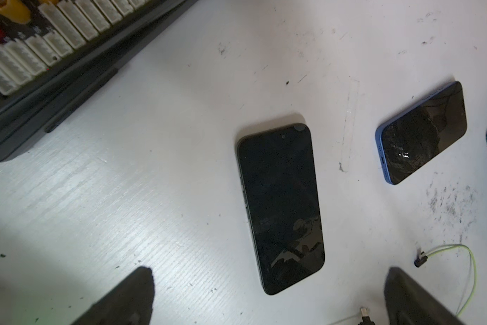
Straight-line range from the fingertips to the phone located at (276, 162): 5 in.
